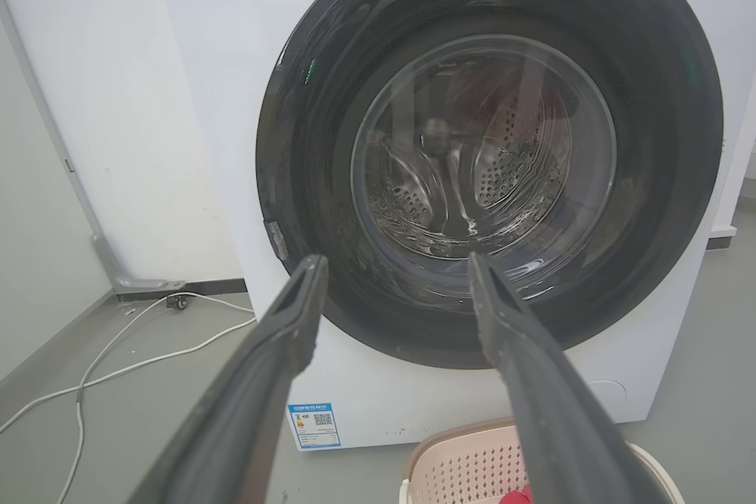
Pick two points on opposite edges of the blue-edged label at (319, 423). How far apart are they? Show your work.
Real size ≈ 7.0 cm
Edge pixels: (294, 430), (335, 420)
Size in pixels = √((335 - 294)² + (430 - 420)²) = 42 px
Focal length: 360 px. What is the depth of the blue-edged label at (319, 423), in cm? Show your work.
Distance from the camera = focal length × real size / size in pixels = 360 × 7.0 / 42 = 60.0 cm
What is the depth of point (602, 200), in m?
0.436
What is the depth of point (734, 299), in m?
0.926
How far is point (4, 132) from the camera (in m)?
0.803
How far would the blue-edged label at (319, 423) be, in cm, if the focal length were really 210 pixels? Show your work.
Distance from the camera = focal length × real size / size in pixels = 210 × 7.0 / 42 = 35.0 cm
